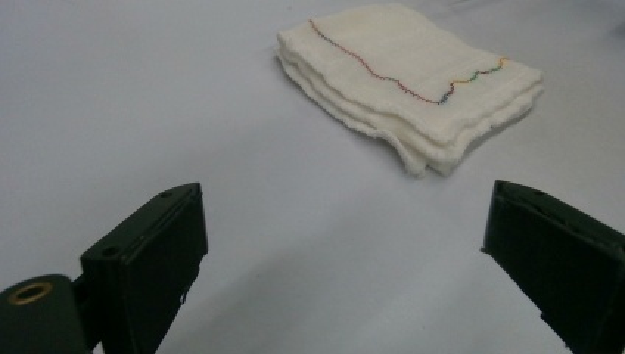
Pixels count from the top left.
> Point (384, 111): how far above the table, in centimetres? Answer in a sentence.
Its height is 1.6 cm.
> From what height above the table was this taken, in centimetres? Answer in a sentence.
It's 13.8 cm up.
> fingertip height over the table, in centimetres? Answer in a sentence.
The drop is 4.5 cm.
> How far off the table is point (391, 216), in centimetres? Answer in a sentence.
It's 0.0 cm up.
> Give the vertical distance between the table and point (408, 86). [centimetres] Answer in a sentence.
Its height is 1.7 cm.
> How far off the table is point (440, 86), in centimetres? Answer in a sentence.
Its height is 1.6 cm.
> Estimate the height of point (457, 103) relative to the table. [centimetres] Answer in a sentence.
Its height is 1.7 cm.
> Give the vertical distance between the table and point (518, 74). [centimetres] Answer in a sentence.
Its height is 1.8 cm.
